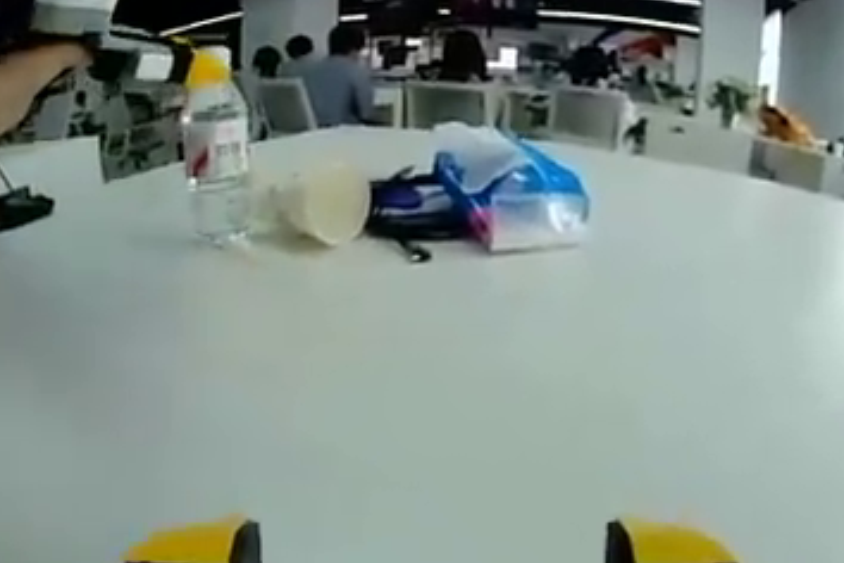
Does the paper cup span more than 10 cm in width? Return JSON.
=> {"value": false}
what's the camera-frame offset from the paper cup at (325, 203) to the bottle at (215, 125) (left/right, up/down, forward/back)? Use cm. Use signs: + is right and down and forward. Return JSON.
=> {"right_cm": -8.6, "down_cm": -6.1, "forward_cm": -4.7}
